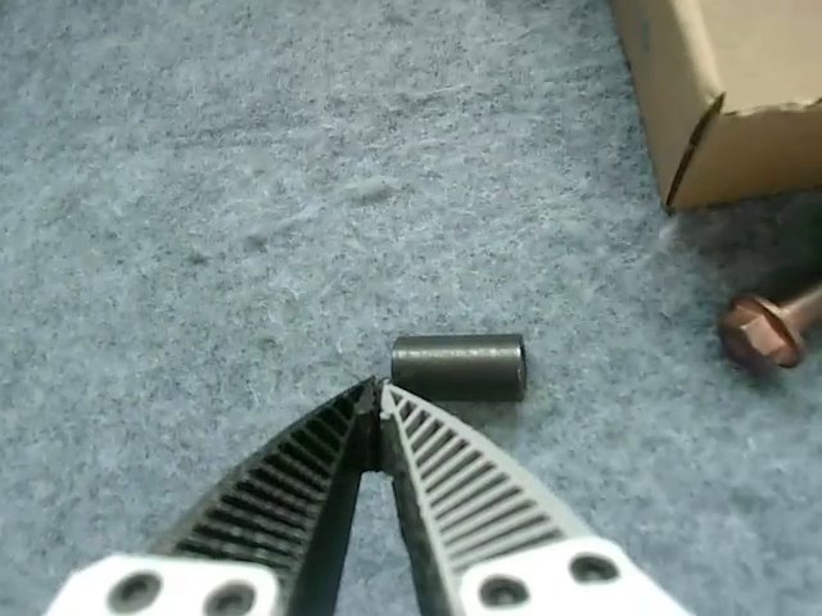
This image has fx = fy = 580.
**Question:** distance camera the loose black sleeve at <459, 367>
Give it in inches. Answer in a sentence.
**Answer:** The z-distance from the camera to the loose black sleeve at <459, 367> is 5.8 in.

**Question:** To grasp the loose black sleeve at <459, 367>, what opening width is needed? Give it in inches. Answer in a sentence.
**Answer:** The estimated width of the loose black sleeve at <459, 367> is 0.7 in.

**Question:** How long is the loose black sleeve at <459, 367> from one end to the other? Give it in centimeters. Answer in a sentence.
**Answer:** The estimate for the length of the loose black sleeve at <459, 367> is 3.5 cm.

